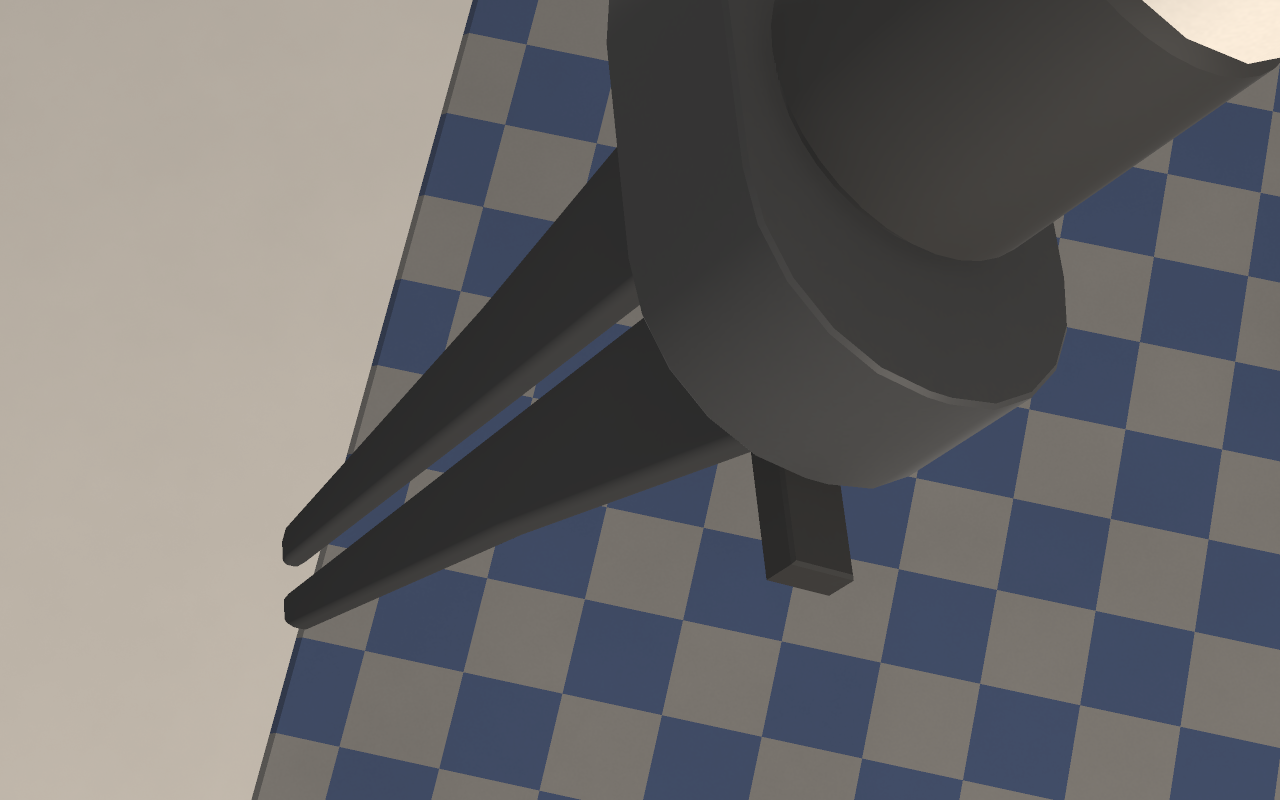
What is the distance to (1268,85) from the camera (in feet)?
2.80

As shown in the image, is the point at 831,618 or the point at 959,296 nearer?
the point at 959,296

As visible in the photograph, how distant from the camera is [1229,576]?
79.3cm

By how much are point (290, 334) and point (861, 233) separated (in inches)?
49.32

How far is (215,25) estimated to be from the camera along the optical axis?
1665 mm

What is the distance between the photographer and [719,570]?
0.79m

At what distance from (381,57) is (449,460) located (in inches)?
35.02

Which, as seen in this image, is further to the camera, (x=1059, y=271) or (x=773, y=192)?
(x=1059, y=271)

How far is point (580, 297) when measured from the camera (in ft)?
1.38

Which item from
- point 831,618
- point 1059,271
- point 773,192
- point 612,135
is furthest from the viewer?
point 612,135

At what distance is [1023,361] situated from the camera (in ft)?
1.21

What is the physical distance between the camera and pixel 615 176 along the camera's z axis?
1.380 feet

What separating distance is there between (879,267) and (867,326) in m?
0.01

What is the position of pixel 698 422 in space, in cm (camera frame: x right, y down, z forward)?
(0.8, 0.3, 38.9)

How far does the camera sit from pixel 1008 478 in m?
0.80

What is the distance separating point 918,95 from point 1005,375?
41mm

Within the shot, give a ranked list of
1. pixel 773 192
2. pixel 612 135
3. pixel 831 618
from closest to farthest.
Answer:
pixel 773 192 < pixel 831 618 < pixel 612 135

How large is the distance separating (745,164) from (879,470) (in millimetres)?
46

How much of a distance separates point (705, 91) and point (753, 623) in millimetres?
436

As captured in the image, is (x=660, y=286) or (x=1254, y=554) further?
(x=1254, y=554)

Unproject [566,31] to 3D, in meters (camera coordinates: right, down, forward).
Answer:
(-0.022, -0.110, 0.855)

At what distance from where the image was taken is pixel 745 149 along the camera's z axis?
1.156ft

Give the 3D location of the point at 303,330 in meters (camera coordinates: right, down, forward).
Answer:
(-0.188, -0.039, 1.592)
